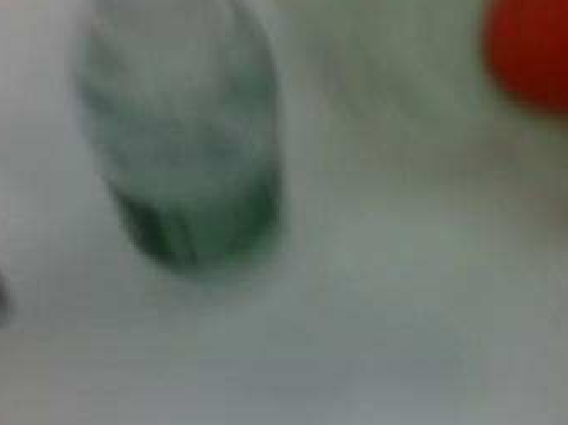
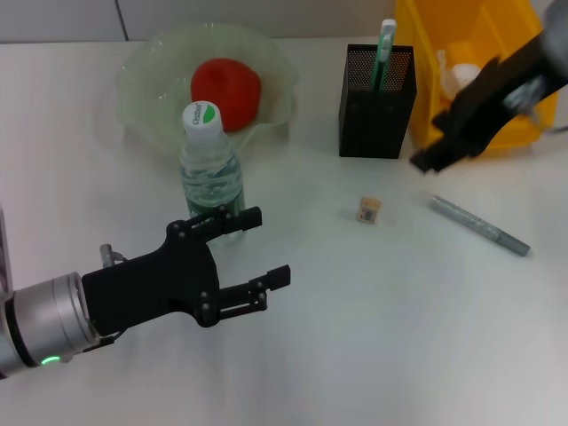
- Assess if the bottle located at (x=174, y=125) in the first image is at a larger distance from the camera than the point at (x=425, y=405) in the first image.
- no
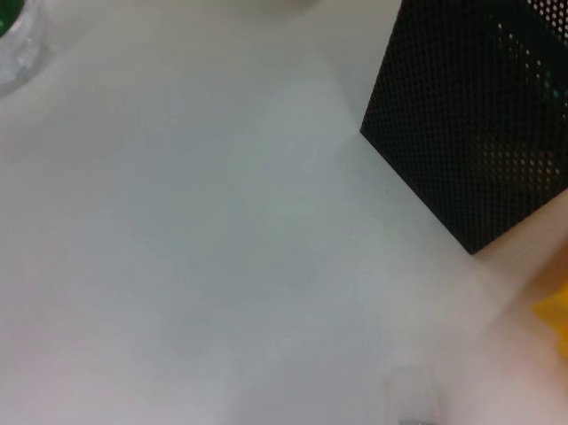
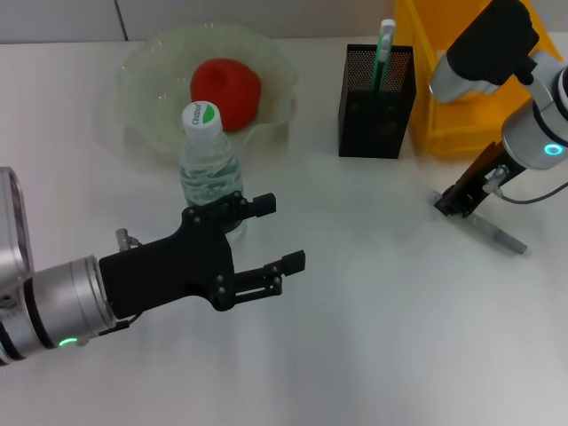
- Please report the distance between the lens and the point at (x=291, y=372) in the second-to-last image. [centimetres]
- 19.9 cm
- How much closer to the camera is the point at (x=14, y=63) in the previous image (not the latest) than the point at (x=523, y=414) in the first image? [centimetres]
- 13.4 cm
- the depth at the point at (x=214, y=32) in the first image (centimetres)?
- 27.7 cm
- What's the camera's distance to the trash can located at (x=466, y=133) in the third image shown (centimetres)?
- 16.9 cm
